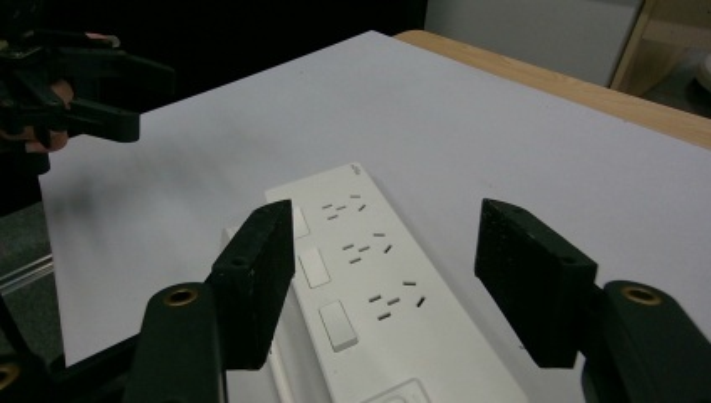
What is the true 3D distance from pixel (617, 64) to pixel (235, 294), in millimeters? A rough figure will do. 1501
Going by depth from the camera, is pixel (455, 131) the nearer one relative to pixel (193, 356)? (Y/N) N
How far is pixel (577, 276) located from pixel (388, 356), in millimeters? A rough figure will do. 139
